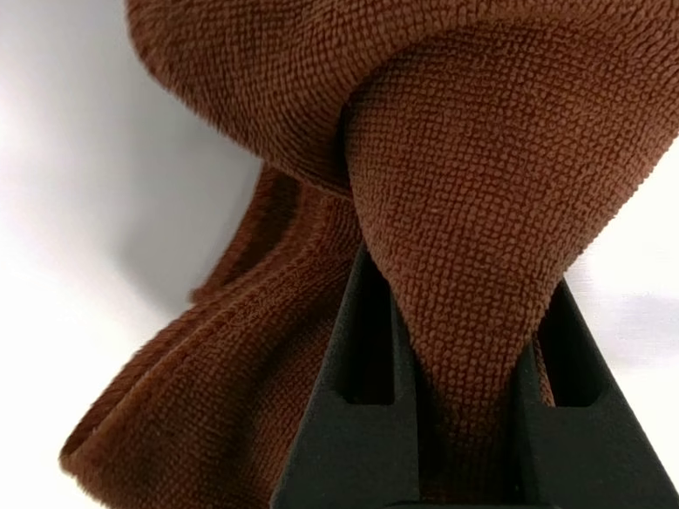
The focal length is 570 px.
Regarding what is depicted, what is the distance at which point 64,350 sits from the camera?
16.1 cm

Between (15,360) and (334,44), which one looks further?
(15,360)

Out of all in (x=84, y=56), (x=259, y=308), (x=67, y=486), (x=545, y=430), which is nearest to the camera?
(x=545, y=430)

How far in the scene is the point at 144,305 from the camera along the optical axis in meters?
0.157

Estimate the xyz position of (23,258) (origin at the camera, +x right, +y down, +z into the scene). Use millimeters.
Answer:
(-83, 1, 157)

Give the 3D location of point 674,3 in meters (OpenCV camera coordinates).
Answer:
(0.038, -0.028, 0.060)

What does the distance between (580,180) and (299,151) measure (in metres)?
0.040

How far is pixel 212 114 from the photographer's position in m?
0.086

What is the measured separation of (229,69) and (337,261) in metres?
0.038

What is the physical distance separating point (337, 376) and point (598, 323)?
108mm

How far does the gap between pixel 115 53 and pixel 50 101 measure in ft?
0.067

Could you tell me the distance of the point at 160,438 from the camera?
0.099 m

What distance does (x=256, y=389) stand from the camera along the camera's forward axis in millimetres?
100

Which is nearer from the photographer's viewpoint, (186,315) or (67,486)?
(186,315)

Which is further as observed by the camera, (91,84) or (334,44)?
(91,84)

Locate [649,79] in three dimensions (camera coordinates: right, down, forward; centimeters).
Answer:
(3.6, -2.1, 6.3)

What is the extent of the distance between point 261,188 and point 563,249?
8.4 cm

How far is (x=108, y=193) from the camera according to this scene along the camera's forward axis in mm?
152

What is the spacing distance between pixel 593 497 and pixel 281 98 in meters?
0.060

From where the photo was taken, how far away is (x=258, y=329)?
0.324 feet

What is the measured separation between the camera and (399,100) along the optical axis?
71mm

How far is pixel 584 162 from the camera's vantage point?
0.207 feet

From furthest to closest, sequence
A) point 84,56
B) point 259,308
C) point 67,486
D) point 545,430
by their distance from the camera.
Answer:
1. point 67,486
2. point 84,56
3. point 259,308
4. point 545,430
